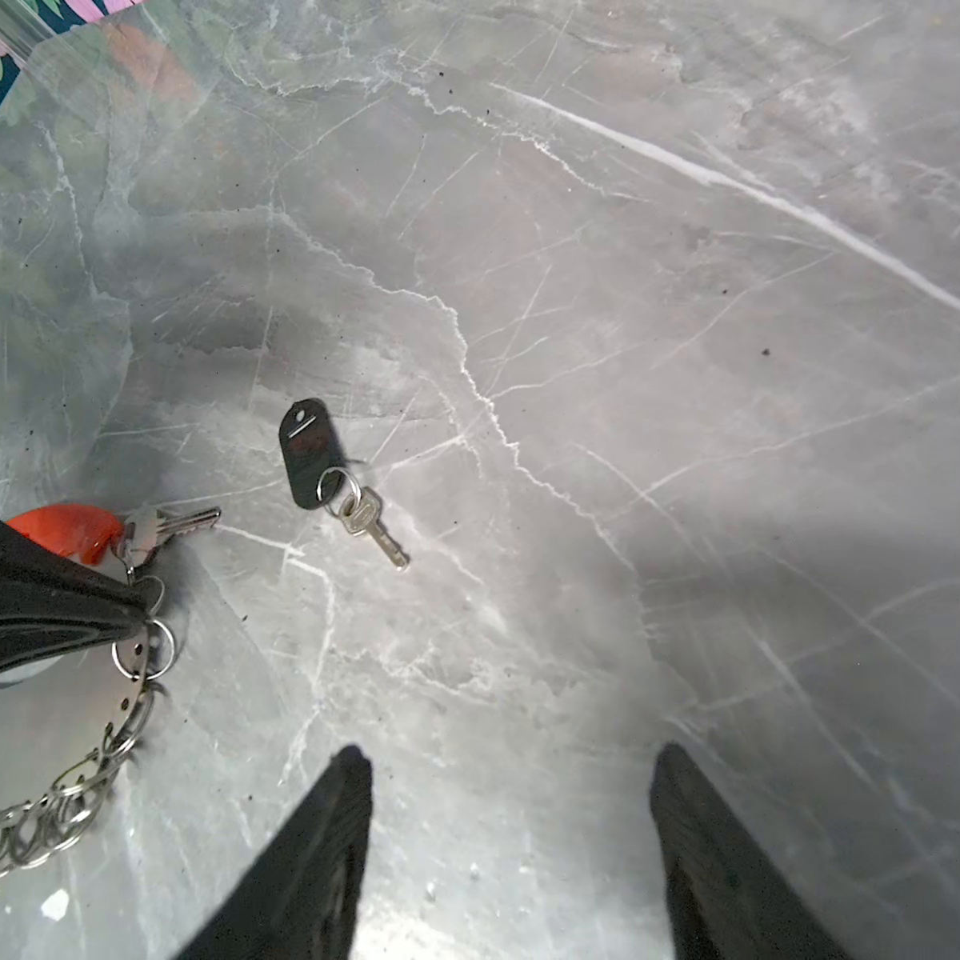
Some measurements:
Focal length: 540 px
three-part gripper move to the black key at (306, 434): left: 7.7cm, then up: 0.1cm, then forward: 13.4cm
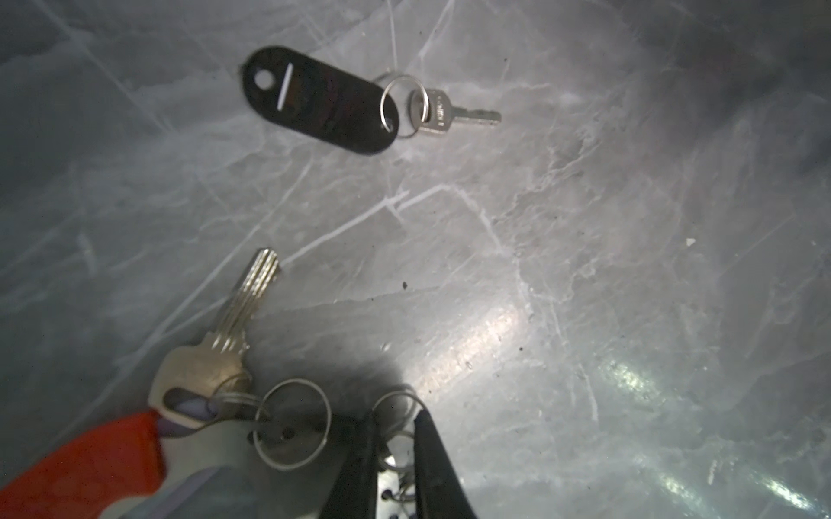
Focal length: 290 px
three-part gripper move to the small silver key at (442, 112): right: 1.7cm, then up: 8.6cm, then forward: 5.2cm
